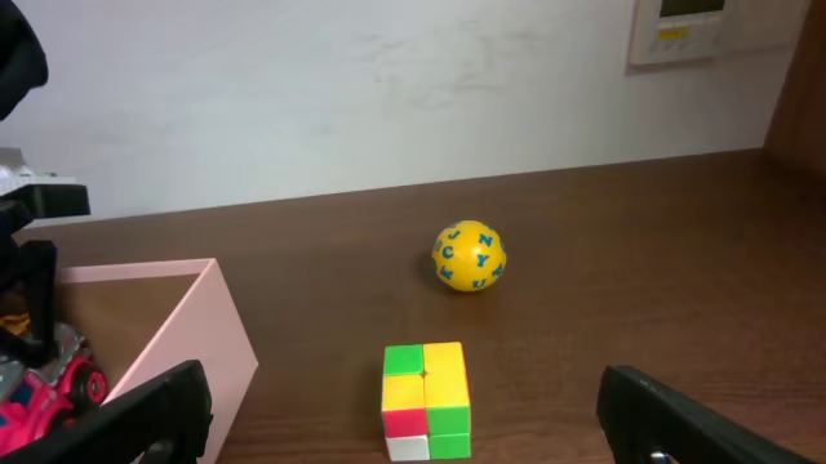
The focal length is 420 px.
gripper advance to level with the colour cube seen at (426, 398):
0.10 m
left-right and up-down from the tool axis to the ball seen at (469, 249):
0.05 m right and 0.09 m down
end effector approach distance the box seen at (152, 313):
0.18 m
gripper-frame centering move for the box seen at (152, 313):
0.19 m left and 0.11 m down
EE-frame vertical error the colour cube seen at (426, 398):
0.11 m down
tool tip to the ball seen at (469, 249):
0.27 m
